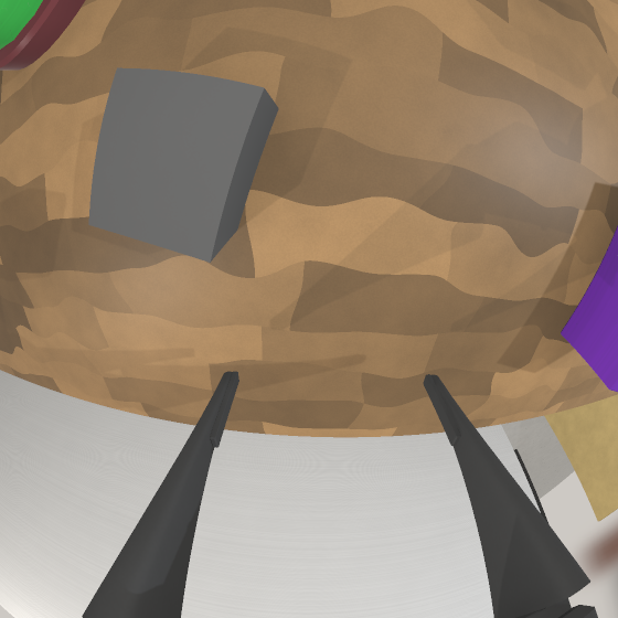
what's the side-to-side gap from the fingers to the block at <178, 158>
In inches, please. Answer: 2 in to the left
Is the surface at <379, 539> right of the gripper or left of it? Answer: Right
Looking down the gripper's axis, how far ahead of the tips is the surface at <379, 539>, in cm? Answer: 6 cm
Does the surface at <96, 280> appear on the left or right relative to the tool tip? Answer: Left
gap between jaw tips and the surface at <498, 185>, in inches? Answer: 5 in
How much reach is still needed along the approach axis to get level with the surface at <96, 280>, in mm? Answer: 21 mm
